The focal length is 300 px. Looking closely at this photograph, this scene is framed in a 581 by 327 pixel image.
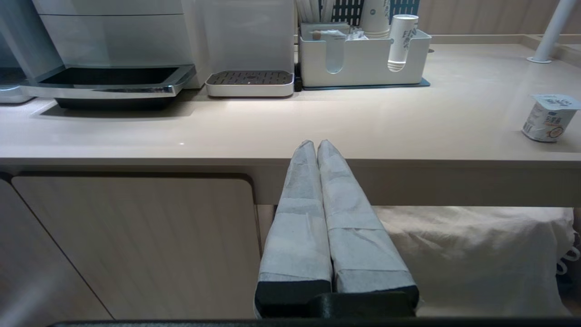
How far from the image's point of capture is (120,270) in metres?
0.627

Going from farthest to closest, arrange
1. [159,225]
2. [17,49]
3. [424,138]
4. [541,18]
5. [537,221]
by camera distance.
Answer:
[541,18] → [537,221] → [17,49] → [159,225] → [424,138]

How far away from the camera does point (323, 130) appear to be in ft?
1.691

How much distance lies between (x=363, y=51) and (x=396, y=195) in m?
0.327

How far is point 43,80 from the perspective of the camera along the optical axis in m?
0.574

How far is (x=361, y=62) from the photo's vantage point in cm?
64.2

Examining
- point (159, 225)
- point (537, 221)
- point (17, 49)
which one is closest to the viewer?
point (159, 225)

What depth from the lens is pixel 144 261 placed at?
0.606m

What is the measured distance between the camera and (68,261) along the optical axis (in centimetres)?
61.8

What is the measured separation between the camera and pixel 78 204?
0.517 m

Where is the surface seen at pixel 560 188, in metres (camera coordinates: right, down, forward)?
(0.429, 0.032, 0.463)

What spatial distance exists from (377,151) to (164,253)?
45.0cm

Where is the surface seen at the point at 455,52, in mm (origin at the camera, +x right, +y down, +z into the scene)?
(510, -354, 901)

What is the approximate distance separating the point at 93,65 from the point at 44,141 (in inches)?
8.51

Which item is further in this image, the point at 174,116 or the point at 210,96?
the point at 210,96

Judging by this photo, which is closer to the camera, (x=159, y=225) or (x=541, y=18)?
(x=159, y=225)

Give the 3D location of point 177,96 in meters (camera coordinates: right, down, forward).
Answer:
(-0.242, -0.155, 0.647)

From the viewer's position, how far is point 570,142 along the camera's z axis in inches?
18.51

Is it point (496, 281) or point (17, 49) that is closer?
point (17, 49)

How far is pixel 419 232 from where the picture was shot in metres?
0.737

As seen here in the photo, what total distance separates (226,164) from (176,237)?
20.3 centimetres

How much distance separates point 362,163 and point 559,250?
0.654 metres

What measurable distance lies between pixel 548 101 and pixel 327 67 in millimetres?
390
